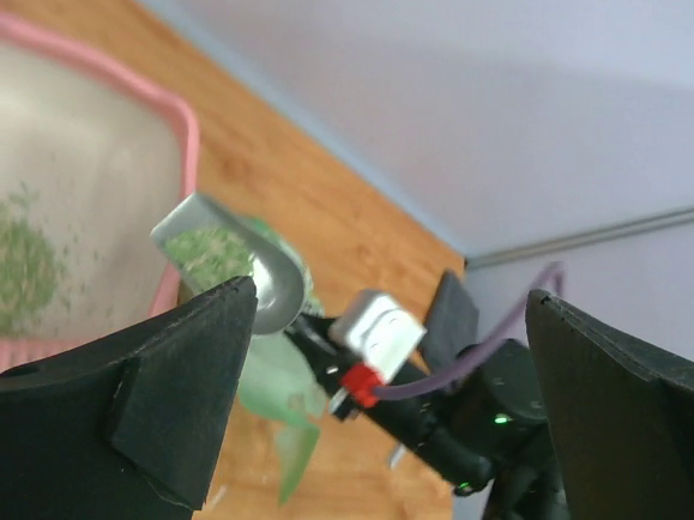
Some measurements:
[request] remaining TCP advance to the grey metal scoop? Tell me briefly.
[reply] 16.7 centimeters or so.
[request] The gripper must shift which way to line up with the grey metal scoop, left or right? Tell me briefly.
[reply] Easy: left.
